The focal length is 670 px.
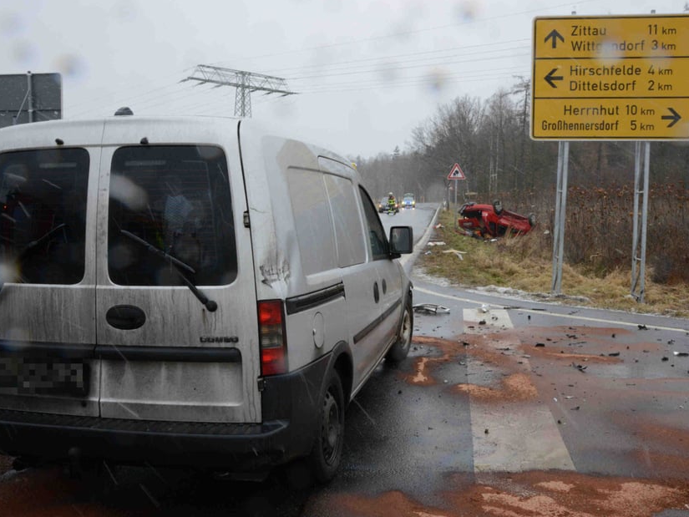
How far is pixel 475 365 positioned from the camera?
22.5 ft

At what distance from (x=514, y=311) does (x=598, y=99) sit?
4223 millimetres

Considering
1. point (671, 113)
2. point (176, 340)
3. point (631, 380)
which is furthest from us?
point (671, 113)

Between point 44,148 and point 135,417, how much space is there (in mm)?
1479

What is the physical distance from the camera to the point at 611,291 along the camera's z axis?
13170mm

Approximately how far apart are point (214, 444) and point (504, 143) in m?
60.1

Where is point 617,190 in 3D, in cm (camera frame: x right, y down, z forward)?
(748, -187, 1853)

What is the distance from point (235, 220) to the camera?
324cm

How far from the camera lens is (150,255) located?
10.8 feet

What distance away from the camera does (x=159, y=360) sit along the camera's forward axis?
128 inches

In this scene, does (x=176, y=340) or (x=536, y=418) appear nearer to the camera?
(x=176, y=340)

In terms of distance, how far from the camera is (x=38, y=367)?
11.0 feet

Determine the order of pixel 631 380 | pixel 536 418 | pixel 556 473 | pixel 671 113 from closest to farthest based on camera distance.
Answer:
pixel 556 473 < pixel 536 418 < pixel 631 380 < pixel 671 113

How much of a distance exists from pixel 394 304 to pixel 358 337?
1.58 meters

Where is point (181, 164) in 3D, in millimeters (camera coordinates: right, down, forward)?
(-814, -467, 3318)

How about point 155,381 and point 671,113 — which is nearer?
point 155,381

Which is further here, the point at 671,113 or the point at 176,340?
the point at 671,113

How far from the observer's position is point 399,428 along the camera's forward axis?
495cm

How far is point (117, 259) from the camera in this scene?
332 centimetres

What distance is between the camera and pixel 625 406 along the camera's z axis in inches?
219

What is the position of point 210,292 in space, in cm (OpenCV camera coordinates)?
(-65, 17, 322)

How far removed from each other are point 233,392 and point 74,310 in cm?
92

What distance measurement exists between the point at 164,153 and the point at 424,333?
230 inches
